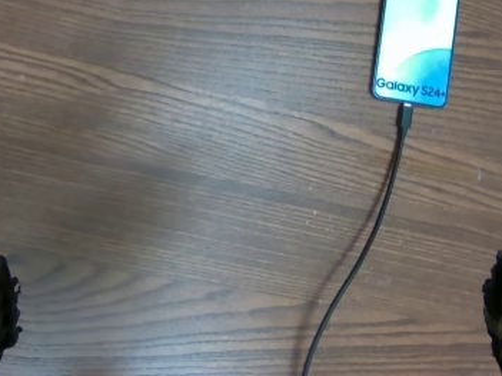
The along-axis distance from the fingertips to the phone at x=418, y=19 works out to 357 millimeters.
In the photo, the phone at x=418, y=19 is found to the right of the gripper.
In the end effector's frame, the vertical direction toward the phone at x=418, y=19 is down.
